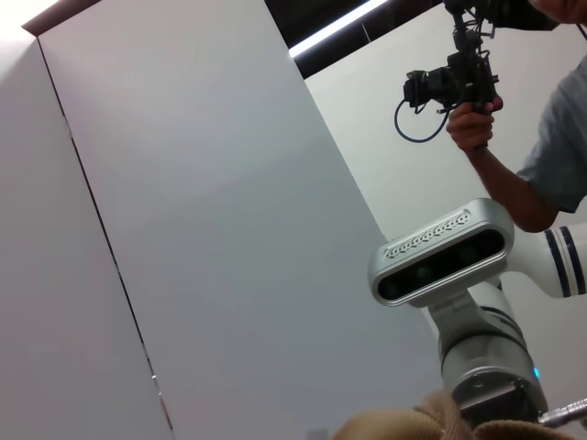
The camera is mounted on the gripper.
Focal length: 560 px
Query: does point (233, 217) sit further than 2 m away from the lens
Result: No.
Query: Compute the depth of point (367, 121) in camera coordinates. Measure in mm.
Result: About 2741 mm.
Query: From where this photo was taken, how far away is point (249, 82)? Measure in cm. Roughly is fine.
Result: About 94 cm.
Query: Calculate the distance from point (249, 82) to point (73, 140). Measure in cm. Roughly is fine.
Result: About 34 cm.
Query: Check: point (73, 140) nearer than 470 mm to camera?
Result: No.
